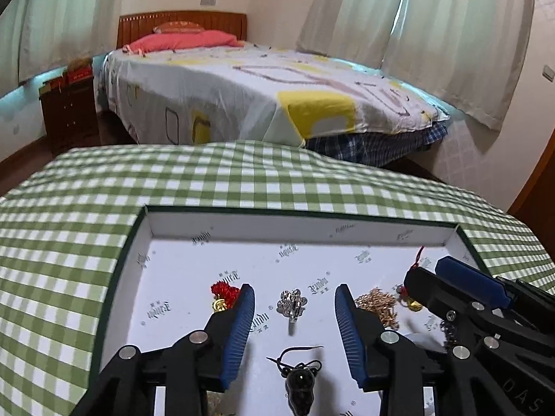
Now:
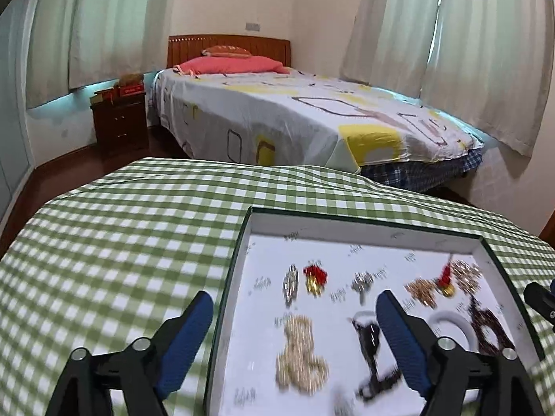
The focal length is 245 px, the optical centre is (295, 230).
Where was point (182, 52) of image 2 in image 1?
[133, 32]
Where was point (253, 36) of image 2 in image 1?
[208, 11]
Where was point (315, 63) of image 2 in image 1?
[273, 36]
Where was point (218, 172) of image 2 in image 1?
[131, 159]
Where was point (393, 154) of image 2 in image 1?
[346, 125]
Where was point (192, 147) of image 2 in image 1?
[136, 130]
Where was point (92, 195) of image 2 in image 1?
[11, 203]
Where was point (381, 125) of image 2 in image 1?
[332, 91]
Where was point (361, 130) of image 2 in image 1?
[306, 96]
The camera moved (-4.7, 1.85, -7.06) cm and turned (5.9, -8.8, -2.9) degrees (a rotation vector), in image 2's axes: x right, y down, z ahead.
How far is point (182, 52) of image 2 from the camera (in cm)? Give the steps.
Match in image 1: (133, 32)
Lens distortion: too large to triangulate
Depth by eye ≈ 158.3 cm
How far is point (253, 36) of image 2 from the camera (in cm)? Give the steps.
Match in image 1: (208, 11)
Lens distortion: too large to triangulate
Depth by eye ≈ 191.5 cm
